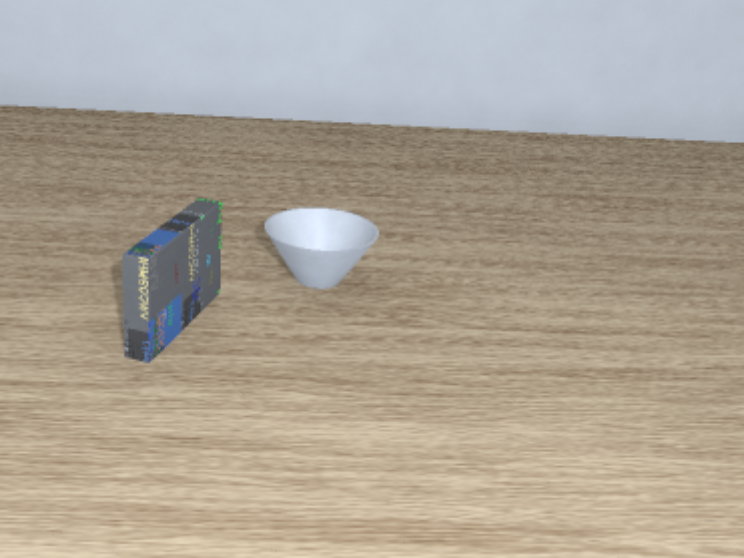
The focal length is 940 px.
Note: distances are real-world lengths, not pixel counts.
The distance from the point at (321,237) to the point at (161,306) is 0.183 m.
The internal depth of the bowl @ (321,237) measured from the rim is 0.035 m.
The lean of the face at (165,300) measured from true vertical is 0°.
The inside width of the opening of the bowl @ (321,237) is 0.081 m.
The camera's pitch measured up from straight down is 65°.
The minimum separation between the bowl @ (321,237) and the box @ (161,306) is 0.037 m.
